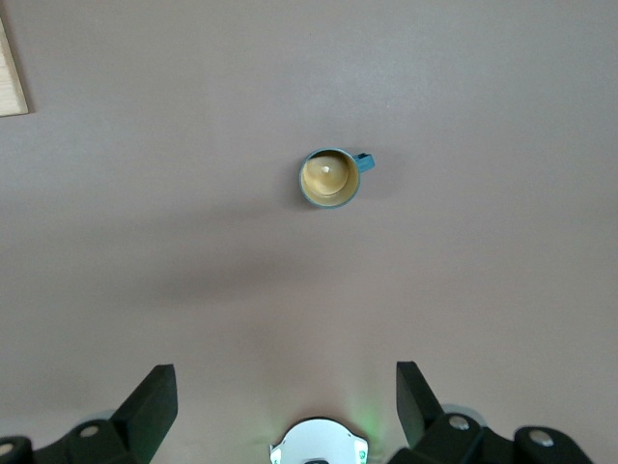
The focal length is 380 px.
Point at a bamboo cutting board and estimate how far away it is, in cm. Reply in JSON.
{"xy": [20, 108], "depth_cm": 55.7}
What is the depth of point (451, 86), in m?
0.557
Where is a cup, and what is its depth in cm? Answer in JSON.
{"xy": [329, 176], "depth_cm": 58.7}
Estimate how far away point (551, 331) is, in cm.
66.1
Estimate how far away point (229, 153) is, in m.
0.585
